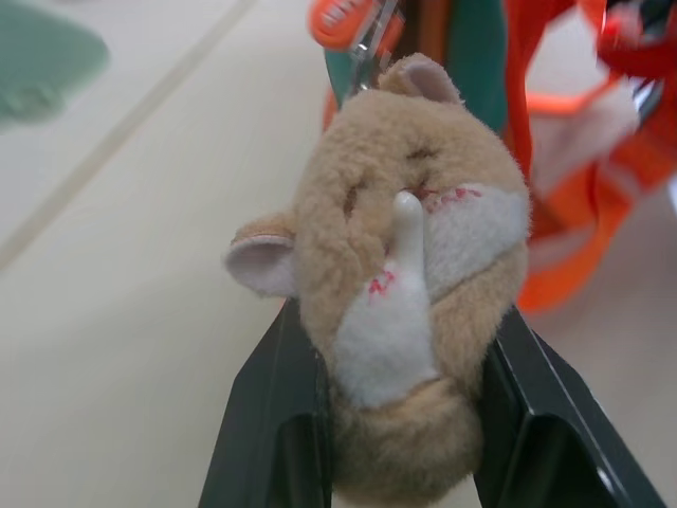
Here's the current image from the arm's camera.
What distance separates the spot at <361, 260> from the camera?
Its depth is about 6.6 cm.
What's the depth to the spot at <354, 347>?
About 6.2 cm.
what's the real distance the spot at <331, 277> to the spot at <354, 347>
Straight line: 1.1 cm.
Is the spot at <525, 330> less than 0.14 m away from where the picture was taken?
yes
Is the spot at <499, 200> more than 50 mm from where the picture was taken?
yes
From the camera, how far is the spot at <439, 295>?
It's roughly 6.7 cm from the lens.
